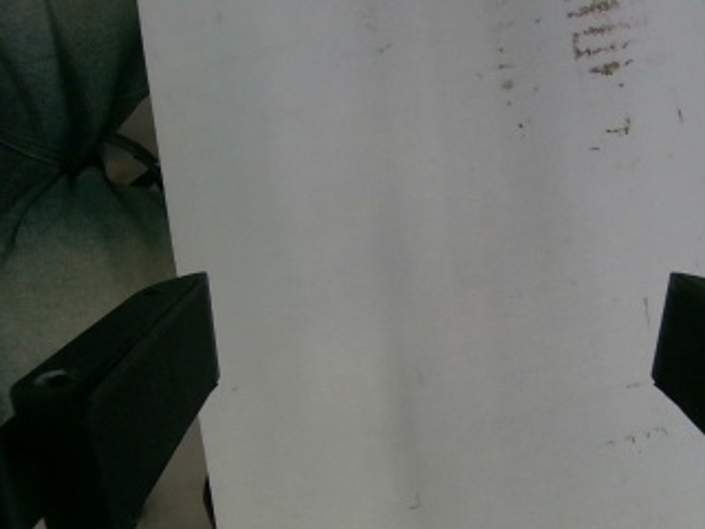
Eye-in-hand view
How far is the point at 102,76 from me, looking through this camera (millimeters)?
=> About 415mm
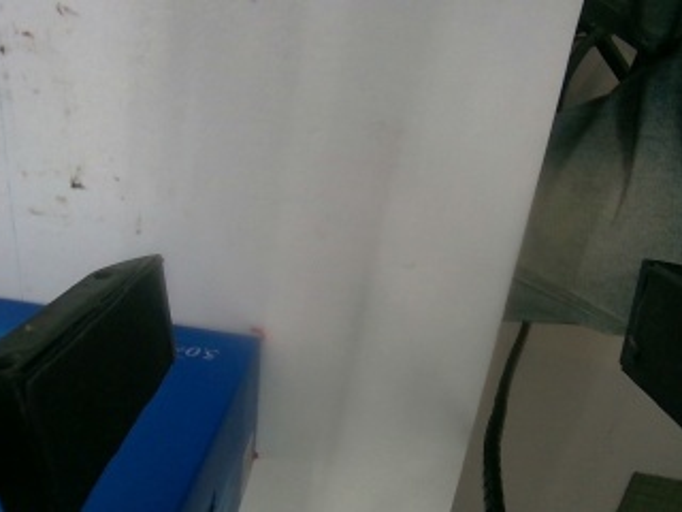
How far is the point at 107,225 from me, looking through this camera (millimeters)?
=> About 273mm
